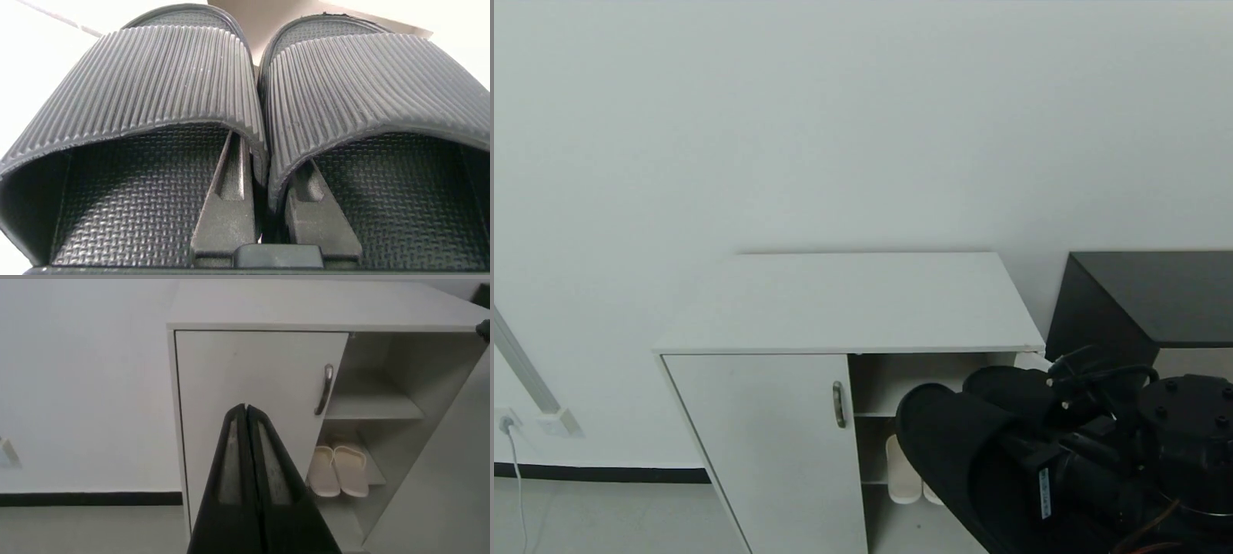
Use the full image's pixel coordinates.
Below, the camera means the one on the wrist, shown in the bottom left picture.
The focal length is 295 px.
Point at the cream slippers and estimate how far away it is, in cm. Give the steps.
Position in the image: (341, 468)
Endpoints: (335, 472), (365, 469)
Apparent span = sqrt((365 - 335)**2 + (472 - 469)**2) = 30 px
Physical span ~ 7.2 cm
Distance = focal length * physical span / apparent span = 295 * 7.2 / 30 = 70.8 cm
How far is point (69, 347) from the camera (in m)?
0.622
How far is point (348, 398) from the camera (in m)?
0.592
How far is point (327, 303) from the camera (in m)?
0.412
